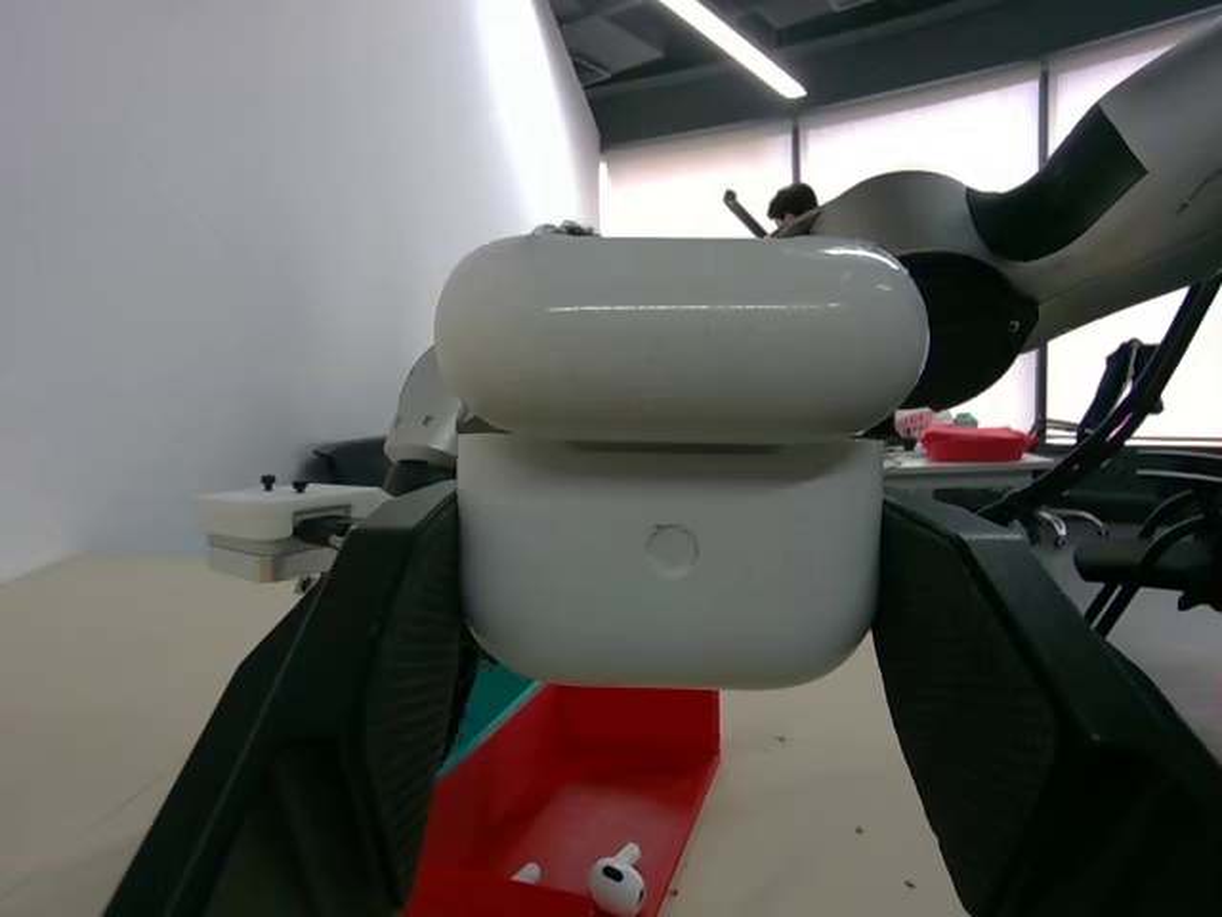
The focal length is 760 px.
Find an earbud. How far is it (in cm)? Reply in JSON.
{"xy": [617, 887], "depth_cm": 23.7}
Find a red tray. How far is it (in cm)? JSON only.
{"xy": [596, 768], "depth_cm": 33.7}
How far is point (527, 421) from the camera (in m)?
0.082
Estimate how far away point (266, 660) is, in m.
0.066
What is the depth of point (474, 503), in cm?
8.8
